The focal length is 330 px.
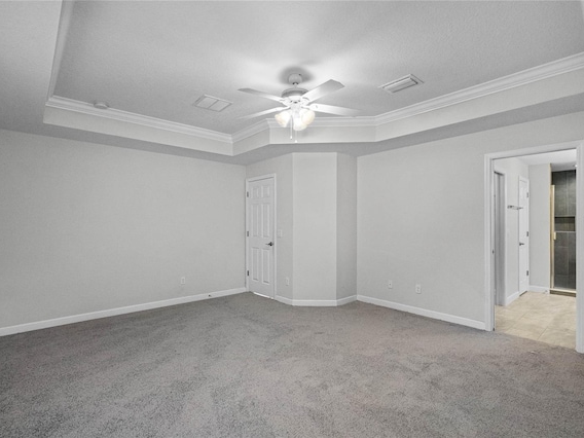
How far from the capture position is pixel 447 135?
4.11m

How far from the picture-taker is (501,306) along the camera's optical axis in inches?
198

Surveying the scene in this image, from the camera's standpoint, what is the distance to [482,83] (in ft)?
10.7

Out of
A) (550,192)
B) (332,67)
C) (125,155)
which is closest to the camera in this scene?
(332,67)

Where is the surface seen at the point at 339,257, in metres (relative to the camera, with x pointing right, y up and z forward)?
(0.74, -0.59, 5.09)

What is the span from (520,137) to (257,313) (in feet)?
12.7

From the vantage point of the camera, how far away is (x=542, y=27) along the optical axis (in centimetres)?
234

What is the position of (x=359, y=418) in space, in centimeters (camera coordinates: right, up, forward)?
(44, -131, 216)

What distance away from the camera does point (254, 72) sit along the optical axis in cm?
302

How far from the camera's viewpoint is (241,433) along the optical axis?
202cm

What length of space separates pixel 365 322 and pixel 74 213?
4.04 metres

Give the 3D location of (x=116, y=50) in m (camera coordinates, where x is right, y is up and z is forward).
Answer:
(-1.41, 1.35, 2.65)

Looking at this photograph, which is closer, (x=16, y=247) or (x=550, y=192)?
(x=16, y=247)

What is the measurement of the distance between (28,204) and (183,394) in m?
3.21

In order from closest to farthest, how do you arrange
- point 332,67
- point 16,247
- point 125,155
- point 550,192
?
point 332,67, point 16,247, point 125,155, point 550,192

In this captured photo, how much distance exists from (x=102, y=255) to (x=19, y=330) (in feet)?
3.96

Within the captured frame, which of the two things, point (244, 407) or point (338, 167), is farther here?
point (338, 167)

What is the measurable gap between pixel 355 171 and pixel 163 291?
356 centimetres

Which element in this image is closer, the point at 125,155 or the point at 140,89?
the point at 140,89

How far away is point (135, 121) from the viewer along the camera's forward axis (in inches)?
169

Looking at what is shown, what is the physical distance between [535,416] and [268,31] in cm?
321

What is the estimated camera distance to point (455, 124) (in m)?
3.69

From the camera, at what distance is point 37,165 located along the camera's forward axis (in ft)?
13.4
